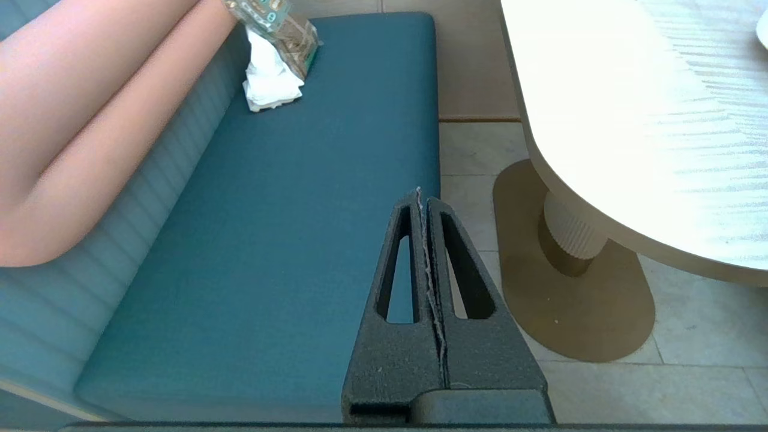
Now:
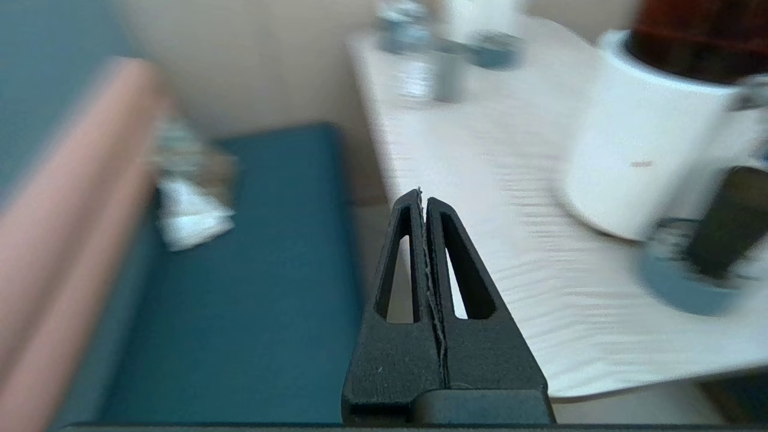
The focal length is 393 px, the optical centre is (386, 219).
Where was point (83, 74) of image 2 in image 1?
out of view
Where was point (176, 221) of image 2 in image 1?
[247, 76]
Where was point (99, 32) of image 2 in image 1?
out of view
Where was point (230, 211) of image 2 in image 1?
[300, 81]
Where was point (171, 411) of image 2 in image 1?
[212, 253]
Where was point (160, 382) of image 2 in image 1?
[206, 226]
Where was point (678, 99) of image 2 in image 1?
out of view
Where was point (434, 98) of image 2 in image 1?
out of view
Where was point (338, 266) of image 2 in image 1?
[409, 146]
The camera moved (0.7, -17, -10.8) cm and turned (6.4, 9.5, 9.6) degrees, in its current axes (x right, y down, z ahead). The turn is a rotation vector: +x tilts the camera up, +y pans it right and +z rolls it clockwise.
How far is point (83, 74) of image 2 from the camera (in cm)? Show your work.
Match in image 1: out of view, so can't triangulate
Depth ≈ 87.6 cm
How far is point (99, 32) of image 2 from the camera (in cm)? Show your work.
Match in image 1: out of view, so can't triangulate
Depth ≈ 96.2 cm
